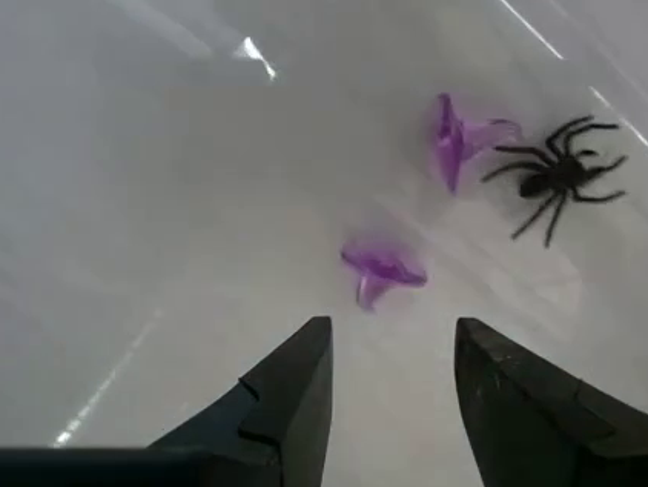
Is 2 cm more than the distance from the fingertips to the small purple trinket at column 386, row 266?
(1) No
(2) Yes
1
